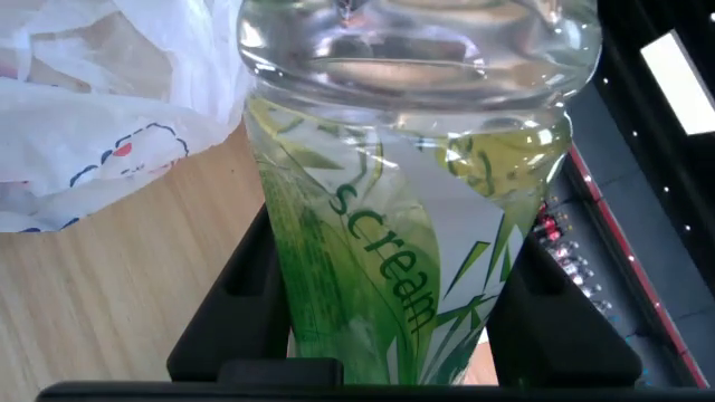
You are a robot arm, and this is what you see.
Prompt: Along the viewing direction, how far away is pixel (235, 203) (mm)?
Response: Approx. 358 millimetres.

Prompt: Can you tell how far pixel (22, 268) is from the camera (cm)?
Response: Approx. 17 centimetres.

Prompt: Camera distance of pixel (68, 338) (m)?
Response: Approx. 0.17 metres.

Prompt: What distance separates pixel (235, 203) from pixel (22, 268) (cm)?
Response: Approx. 19 centimetres.

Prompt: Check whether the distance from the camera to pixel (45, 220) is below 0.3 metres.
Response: Yes.

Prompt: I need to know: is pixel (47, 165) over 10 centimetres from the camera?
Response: Yes.

